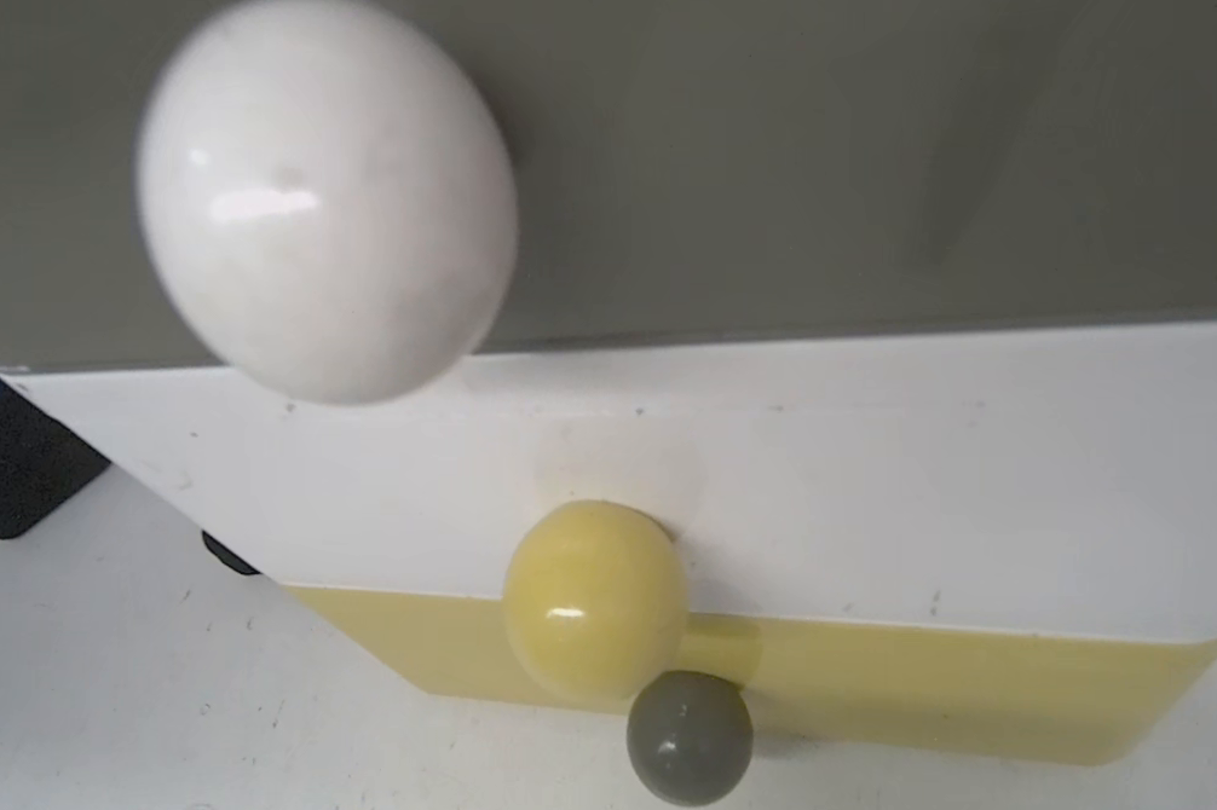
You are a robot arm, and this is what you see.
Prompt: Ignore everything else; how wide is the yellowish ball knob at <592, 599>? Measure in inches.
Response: around 1.1 inches

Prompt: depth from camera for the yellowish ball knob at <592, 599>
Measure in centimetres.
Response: around 11.7 centimetres

